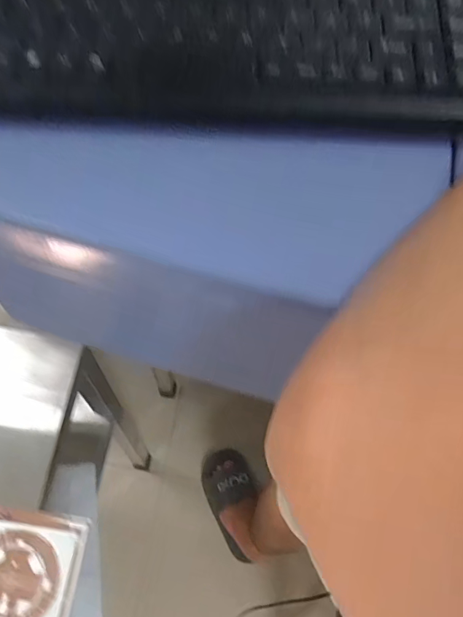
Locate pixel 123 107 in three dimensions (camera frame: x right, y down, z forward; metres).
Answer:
(-0.059, -0.102, 0.265)

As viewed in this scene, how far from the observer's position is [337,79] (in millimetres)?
270

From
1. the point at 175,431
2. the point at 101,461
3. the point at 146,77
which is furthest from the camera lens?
the point at 175,431

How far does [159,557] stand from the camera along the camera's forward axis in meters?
0.910

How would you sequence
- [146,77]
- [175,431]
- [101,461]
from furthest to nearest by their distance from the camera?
1. [175,431]
2. [101,461]
3. [146,77]

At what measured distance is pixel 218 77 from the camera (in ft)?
0.886

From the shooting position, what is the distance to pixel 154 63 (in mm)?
271

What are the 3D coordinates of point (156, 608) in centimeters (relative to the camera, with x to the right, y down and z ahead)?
(-16.1, 64.2, 86.4)

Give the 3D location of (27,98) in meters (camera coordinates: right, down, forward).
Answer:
(-0.110, -0.107, 0.266)

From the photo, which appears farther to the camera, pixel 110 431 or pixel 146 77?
pixel 110 431

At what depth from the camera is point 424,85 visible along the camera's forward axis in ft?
0.888

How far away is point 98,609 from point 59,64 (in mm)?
603

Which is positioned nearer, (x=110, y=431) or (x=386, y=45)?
(x=386, y=45)

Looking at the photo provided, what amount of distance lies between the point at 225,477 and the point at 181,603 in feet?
0.930

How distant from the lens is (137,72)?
0.882ft

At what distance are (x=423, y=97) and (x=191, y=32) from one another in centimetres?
12.9

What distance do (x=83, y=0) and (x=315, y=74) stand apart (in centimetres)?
13.7

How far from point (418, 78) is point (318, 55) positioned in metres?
0.054

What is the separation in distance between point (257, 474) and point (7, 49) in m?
0.956

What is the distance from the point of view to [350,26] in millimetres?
285

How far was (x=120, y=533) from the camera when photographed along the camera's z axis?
90.6cm

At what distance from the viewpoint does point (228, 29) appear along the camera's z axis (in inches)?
11.07
